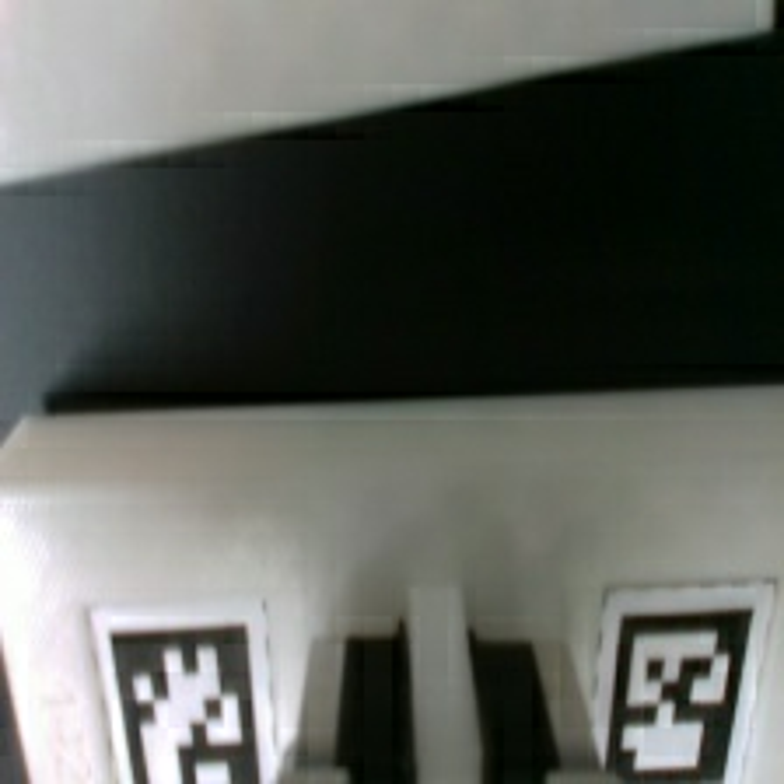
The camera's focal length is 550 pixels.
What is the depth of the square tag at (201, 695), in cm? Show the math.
Actual size ≈ 2.2 cm
Opposite edges: (108, 701), (268, 691)
Size in the image = √((268 − 108)² + (701 − 691)²) = 160 px
Depth = focal length × actual size ÷ size in the image = 550 × 2.2 ÷ 160 = 7.6 cm
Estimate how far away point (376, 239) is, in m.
0.084
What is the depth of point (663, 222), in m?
0.084
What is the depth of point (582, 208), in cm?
8.3
